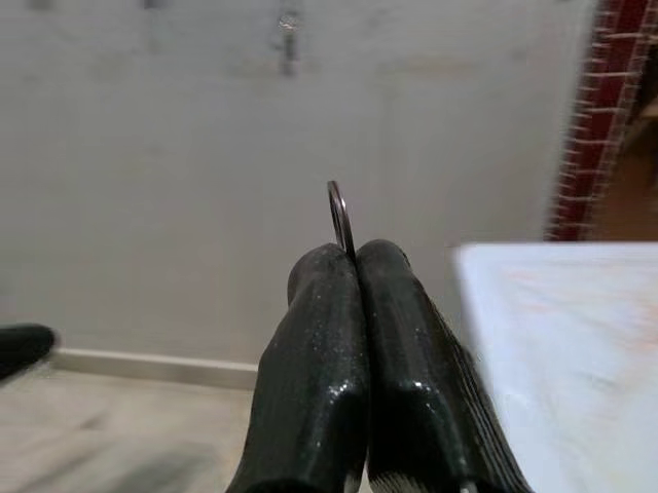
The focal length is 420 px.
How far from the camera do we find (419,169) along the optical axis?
79.0cm

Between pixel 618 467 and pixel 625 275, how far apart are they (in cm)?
17.9

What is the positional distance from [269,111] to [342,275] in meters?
0.76

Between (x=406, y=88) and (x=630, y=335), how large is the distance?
1.926 ft

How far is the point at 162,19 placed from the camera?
0.76 m

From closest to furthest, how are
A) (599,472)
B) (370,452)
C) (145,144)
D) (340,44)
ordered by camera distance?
(370,452)
(599,472)
(340,44)
(145,144)

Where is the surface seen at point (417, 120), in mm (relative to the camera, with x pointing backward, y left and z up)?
(-762, -167, 220)

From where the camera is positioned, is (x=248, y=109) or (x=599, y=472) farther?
(x=248, y=109)

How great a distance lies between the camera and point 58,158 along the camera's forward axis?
2.949ft

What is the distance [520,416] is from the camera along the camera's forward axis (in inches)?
8.66

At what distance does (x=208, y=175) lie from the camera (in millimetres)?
855

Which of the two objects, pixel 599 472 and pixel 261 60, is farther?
pixel 261 60

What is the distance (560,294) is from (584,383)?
0.09 meters

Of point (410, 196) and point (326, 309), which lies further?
point (410, 196)

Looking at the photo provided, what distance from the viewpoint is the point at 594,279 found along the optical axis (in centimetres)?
32.1

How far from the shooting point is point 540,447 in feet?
0.67

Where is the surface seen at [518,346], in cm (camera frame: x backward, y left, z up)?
(-26.6, -12.4, -6.8)

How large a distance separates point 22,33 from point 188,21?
13.31 inches

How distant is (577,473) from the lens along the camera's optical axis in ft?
0.63

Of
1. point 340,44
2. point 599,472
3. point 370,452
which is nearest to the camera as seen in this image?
point 370,452

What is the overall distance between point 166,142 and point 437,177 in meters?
0.54

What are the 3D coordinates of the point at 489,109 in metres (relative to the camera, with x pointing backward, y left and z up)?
(-0.742, -0.293, 0.235)

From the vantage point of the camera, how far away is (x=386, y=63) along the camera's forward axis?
2.406ft
